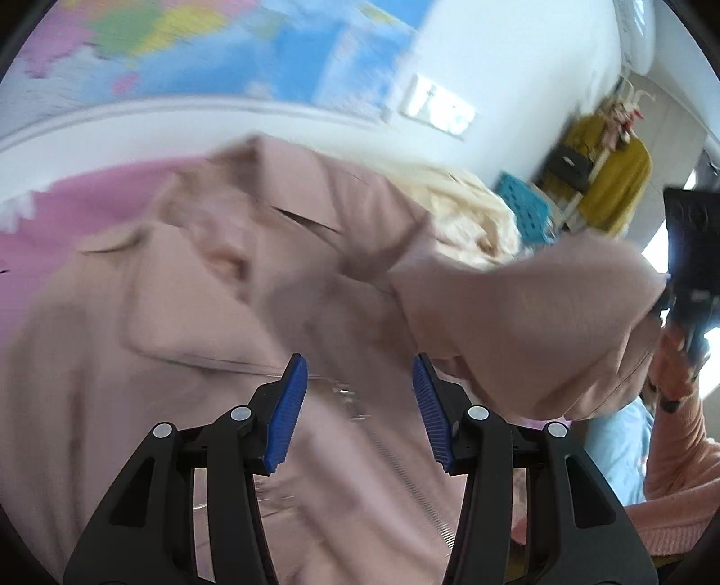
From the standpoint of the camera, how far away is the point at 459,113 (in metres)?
0.512

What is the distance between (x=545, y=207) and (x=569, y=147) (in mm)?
411

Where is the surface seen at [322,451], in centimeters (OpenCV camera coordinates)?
(-3.0, 11.7, 17.7)

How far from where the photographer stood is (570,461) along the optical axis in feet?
0.159

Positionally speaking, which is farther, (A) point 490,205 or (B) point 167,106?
(A) point 490,205

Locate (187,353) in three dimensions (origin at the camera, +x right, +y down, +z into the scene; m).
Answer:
(-0.144, 0.050, 0.189)

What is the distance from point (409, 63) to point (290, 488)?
1.974ft

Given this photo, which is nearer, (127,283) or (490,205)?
(127,283)

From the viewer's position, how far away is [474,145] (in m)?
0.629

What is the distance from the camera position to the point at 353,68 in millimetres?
335

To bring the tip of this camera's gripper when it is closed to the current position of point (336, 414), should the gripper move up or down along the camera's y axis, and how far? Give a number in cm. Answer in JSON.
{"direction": "down", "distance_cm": 6.3}

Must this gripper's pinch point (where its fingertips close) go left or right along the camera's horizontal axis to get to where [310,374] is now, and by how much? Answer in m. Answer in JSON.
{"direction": "left", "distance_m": 0.044}

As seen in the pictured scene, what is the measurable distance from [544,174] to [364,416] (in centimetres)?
128.9

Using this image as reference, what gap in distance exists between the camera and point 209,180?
30.9 centimetres

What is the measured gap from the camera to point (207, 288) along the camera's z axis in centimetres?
21.0

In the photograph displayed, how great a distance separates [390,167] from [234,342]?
0.341 metres

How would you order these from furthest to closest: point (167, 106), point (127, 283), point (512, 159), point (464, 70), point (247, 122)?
point (512, 159) → point (464, 70) → point (247, 122) → point (167, 106) → point (127, 283)

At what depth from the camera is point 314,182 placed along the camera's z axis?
291 millimetres

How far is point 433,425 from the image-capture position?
8.3 cm

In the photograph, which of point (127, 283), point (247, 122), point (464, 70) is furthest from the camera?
point (464, 70)

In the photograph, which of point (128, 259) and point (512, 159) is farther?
point (512, 159)

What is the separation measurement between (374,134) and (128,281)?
18.45 inches

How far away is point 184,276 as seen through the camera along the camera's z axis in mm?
202

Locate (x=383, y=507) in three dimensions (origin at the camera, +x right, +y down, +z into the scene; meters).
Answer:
(0.014, 0.152, 0.151)

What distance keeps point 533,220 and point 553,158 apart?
1.362 ft

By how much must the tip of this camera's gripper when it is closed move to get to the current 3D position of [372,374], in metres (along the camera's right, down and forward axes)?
(0.008, 0.040, 0.112)

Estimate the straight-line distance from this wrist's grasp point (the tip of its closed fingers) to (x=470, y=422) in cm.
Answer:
6.8
